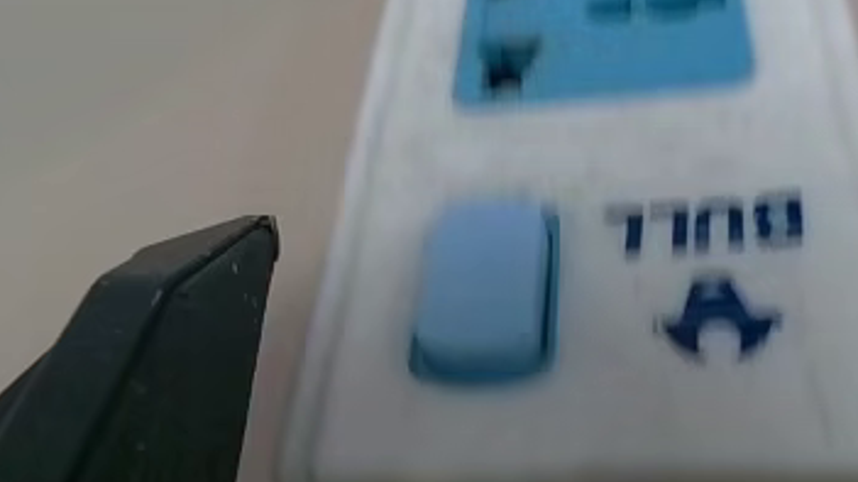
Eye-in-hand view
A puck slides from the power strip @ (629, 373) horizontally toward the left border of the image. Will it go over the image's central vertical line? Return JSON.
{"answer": "yes"}
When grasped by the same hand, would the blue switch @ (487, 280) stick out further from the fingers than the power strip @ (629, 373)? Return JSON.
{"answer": "no"}
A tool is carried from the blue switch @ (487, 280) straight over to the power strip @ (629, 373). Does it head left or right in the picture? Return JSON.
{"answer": "right"}
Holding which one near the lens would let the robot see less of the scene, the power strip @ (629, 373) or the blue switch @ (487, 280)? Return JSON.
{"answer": "the power strip"}
